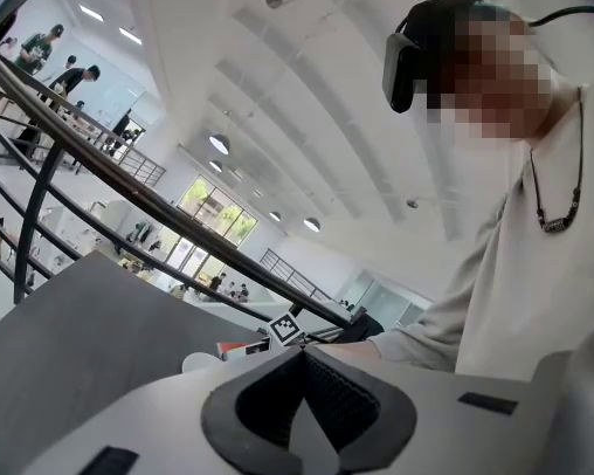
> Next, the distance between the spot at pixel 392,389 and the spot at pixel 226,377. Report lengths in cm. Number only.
7.4
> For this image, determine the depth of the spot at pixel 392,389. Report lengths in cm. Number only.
5.2
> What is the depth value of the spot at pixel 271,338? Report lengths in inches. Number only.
14.3
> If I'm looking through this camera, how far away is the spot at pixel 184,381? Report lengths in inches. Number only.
2.3
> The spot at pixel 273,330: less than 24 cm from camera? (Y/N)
N
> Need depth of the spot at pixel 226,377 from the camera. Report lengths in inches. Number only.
2.5
